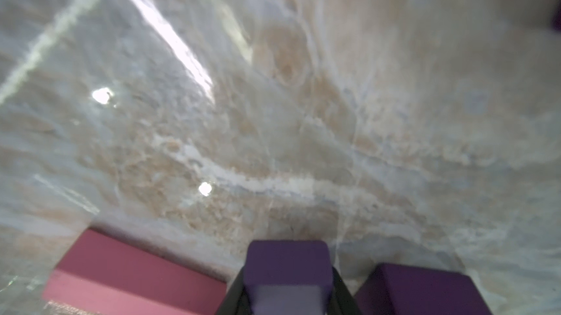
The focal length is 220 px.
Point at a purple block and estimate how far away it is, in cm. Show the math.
Location: (289, 276)
Endpoints: (247, 292), (330, 292)
Apparent span = 330 - 247 = 83 px
True span ≈ 2.8 cm
Distance from the camera = focal length × true span / apparent span = 220 × 2.8 / 83 = 7.4 cm
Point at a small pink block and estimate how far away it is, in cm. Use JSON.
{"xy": [113, 280], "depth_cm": 7.6}
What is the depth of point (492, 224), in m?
0.080
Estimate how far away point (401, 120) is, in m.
0.056
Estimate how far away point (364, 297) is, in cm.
9.7
